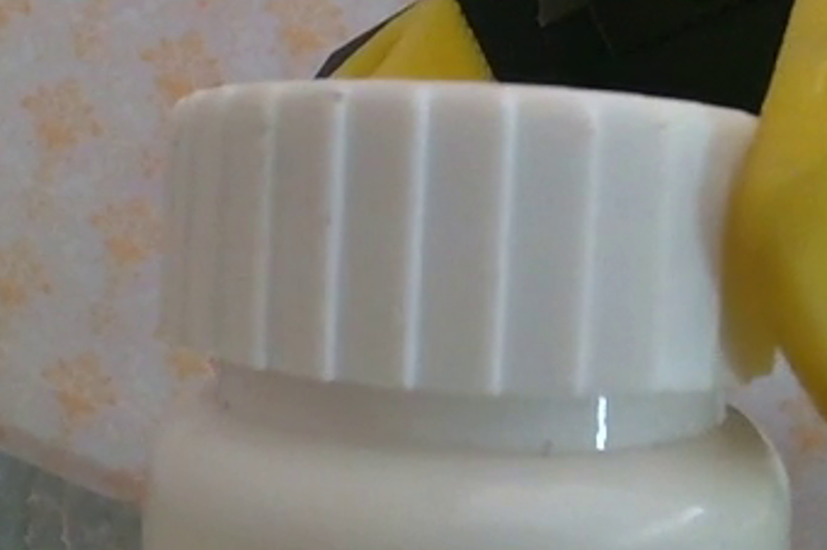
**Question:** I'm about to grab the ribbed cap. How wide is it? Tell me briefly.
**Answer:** Something like 1.5 centimetres.

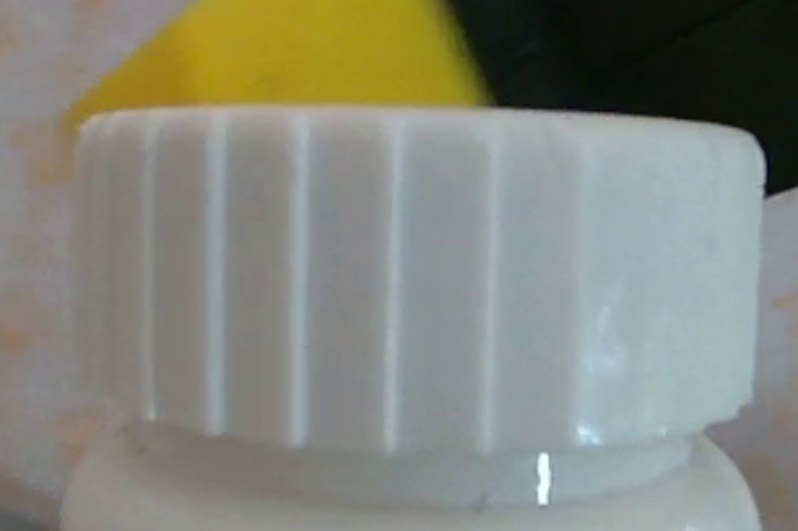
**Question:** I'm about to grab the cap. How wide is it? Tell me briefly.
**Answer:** Something like 1.6 centimetres.

